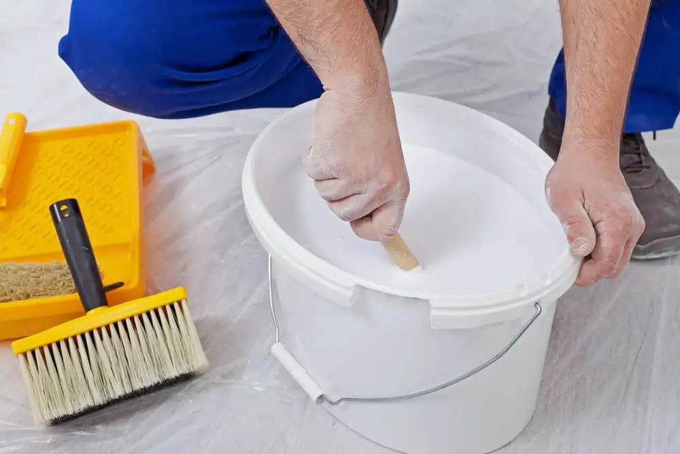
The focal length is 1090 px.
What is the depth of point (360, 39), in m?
0.911
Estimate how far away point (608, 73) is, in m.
0.946
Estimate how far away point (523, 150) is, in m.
1.053
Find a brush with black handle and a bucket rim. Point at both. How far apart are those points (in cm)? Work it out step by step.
Brush with black handle: pixel (105, 339), depth ≈ 102.6 cm
Bucket rim: pixel (350, 282), depth ≈ 90.9 cm
Difference in the image plane ≈ 23.8 cm
Depth difference = 102.6 - 90.9 = 11.7 cm
Straight-line distance = √(difference in the image plane² + depth difference²) = √(23.8² + 11.7²) = 26.5 cm
